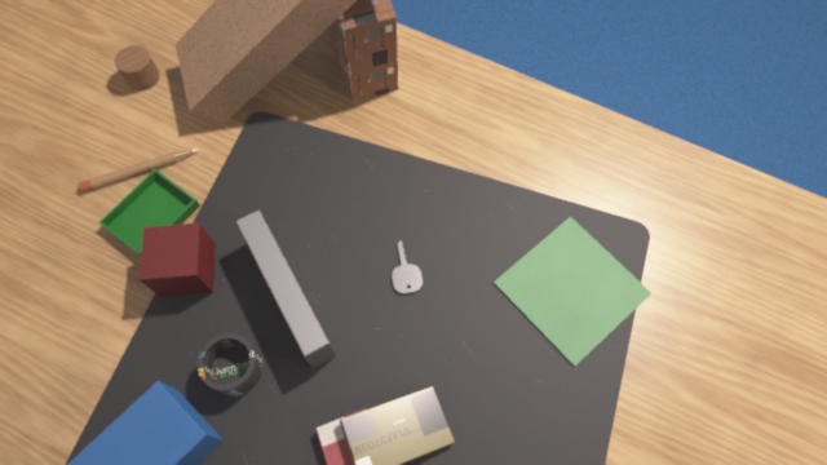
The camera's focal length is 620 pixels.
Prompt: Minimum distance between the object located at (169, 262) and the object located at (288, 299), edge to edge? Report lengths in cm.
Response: 3.2

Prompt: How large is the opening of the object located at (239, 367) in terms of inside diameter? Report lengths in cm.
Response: 3.9

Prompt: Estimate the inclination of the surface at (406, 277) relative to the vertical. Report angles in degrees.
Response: 90

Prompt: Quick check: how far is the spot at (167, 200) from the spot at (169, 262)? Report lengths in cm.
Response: 10.4

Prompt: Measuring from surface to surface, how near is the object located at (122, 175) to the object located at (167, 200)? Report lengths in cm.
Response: 0.7

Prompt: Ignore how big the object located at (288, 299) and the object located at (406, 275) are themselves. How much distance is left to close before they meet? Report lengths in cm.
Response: 7.7

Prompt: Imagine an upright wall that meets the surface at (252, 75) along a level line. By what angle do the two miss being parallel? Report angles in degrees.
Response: 0

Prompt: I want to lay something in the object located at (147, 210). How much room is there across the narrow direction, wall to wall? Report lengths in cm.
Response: 5.3

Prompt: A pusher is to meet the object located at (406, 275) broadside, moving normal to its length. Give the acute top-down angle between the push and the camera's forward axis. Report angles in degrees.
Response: 80

